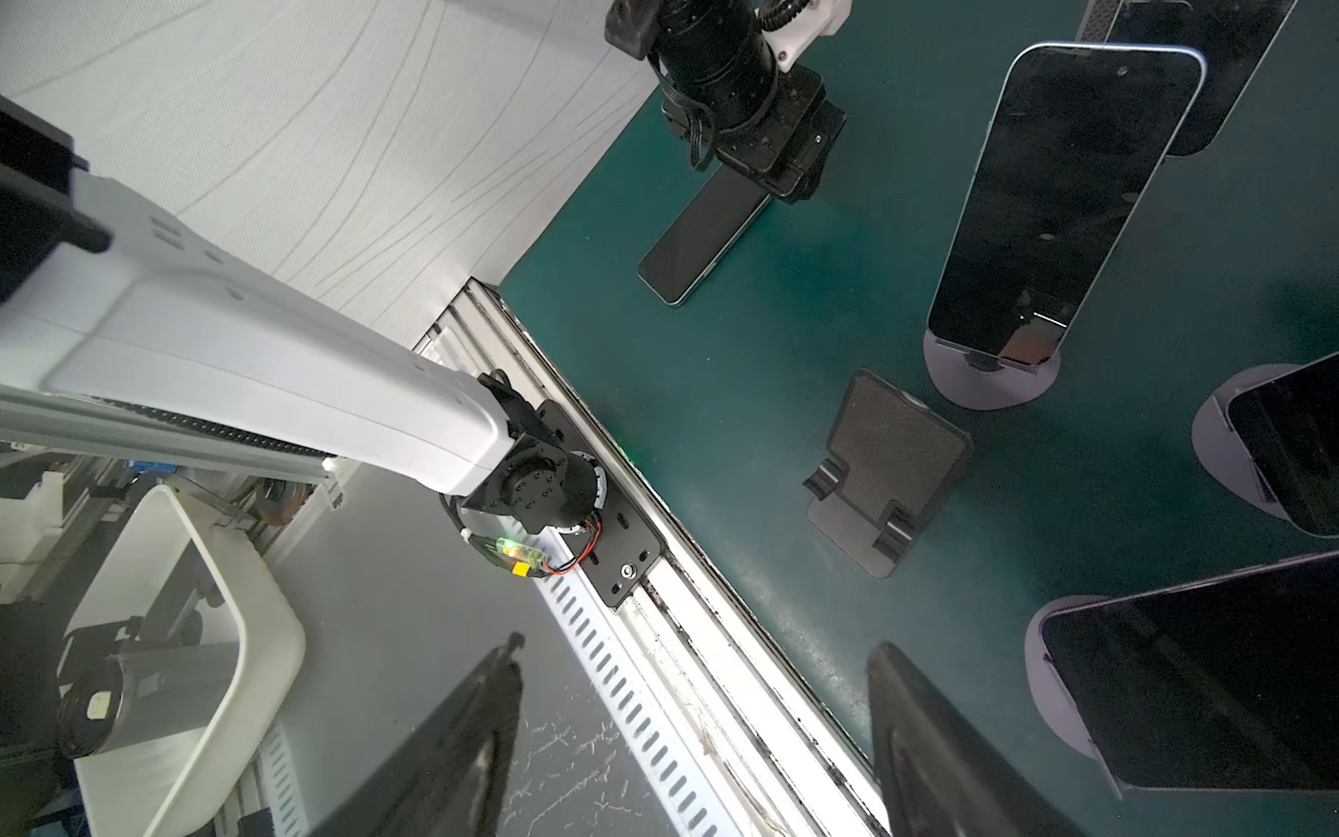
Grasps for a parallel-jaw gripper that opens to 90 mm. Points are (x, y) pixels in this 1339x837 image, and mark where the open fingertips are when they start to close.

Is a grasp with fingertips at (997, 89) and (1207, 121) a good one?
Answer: Yes

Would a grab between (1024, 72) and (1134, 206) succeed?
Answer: No

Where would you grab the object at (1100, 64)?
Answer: [[970, 128], [1199, 141]]

